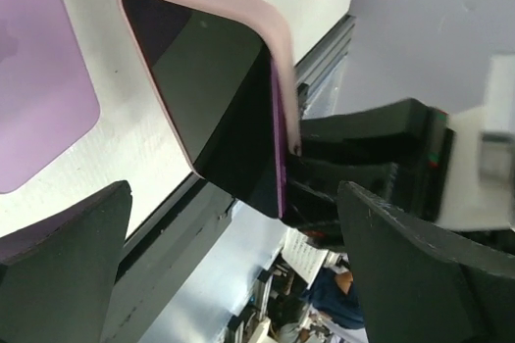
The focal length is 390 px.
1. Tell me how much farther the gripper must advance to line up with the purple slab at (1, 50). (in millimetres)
53 millimetres along the approach axis.
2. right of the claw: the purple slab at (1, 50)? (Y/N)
N.
